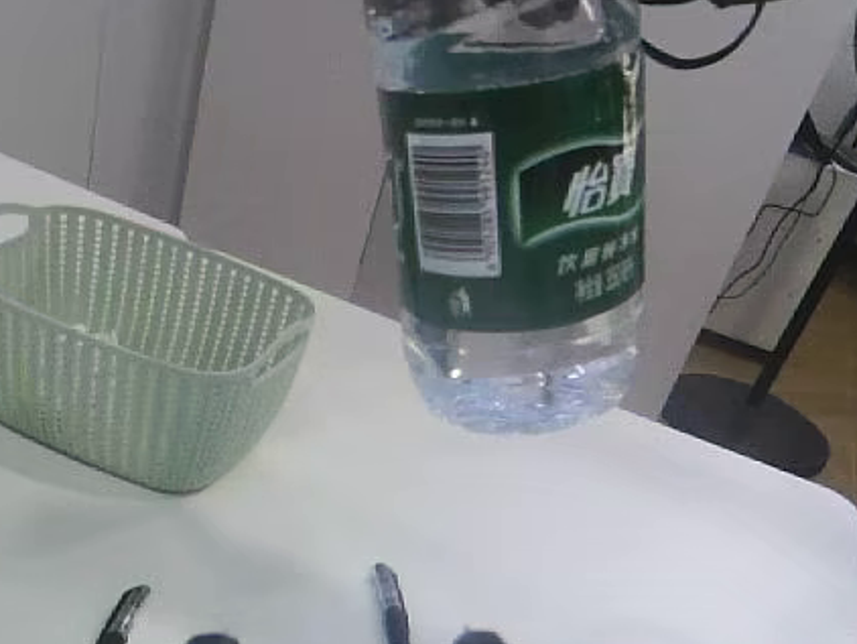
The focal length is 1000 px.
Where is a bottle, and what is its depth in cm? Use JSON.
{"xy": [510, 88], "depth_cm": 26.4}
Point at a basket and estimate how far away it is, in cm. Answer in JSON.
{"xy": [94, 364], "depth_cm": 53.7}
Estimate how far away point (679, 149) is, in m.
1.715
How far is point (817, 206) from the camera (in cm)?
255.2
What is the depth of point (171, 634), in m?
0.491
